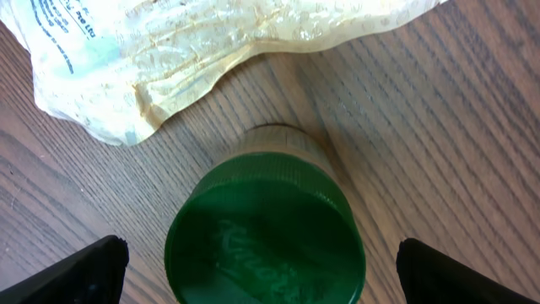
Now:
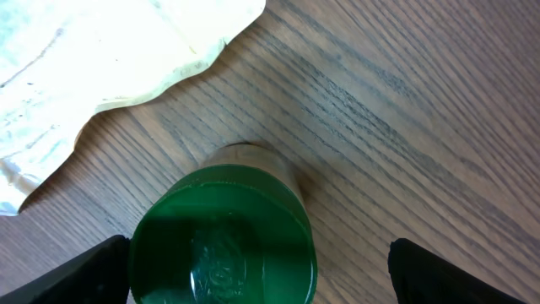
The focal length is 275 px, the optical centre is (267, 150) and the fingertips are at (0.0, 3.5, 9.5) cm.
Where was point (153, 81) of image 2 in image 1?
[325, 30]
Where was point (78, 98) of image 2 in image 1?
[233, 32]
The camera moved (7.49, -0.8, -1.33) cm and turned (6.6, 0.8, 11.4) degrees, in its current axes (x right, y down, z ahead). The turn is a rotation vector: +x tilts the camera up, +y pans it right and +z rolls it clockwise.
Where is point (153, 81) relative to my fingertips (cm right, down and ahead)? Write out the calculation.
Match in image 1: (325, 30)
Lens distortion: small
Corrected for the turn = (325, 30) rotated by (-6.6, -0.8, -11.4) degrees = (298, 58)
Shift in x = 298 - 153 = 145 px
Pixels from centre = 298 - 267 = 31 px
Depth = (focal length * move right - pixels from centre * move ahead) / shift = (275 * 7.49 - 31 * (-1.33)) / 145 = (2059.75 - (-41.23)) / 145 = 2100.98 / 145 = 14.5 cm
Right of the camera = (x - centre x) * depth / focal length = (153 - 267) * 14.5 / 275 = -6.0 cm
Down from the camera = (y - centre y) * depth / focal length = (81 - 150) * 14.5 / 275 = -3.6 cm
From the fingertips = (right, down, depth) - fingertips = (-6.0, -3.6, 14.5) - (0.0, 3.5, 9.5) = (-6.0, -7.1, 5.0) cm
If I closed now, would that point be between the fingertips? no
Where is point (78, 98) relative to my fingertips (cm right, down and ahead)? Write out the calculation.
Match in image 1: (233, 32)
Lens distortion: small
Corrected for the turn = (233, 32) rotated by (-6.6, -0.8, -11.4) degrees = (212, 76)
Shift in x = 212 - 78 = 134 px
Pixels from centre = 212 - 267 = -55 px
Depth = (focal length * move right - pixels from centre * move ahead) / shift = (275 * 7.49 - (-55) * (-1.33)) / 134 = (2059.75 - 73.15) / 134 = 1986.6 / 134 = 14.8 cm
Right of the camera ≈ -10.3 cm
Down from the camera ≈ -2.9 cm
From the fingertips = (right, down, depth) - fingertips = (-10.3, -2.9, 14.8) - (0.0, 3.5, 9.5) = (-10.3, -6.4, 5.3) cm
If I closed now, would that point be between the fingertips? no
